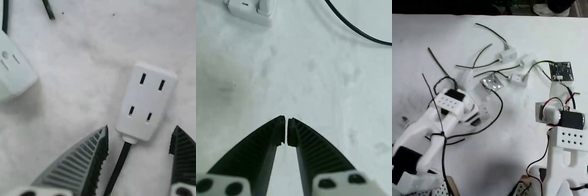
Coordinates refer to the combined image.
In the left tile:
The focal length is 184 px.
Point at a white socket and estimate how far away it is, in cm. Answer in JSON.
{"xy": [145, 102], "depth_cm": 12.0}
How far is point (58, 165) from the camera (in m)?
0.09
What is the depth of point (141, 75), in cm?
11.6
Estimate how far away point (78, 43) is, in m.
0.14
